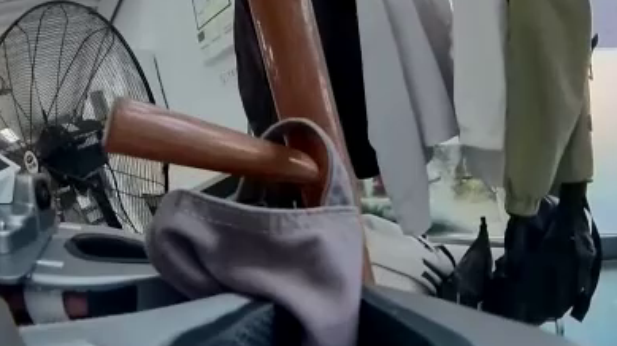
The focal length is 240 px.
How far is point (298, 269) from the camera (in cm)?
8.4
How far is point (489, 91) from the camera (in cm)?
33.9
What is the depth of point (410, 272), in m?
0.732
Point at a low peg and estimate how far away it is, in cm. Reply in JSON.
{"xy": [202, 140], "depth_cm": 8.6}
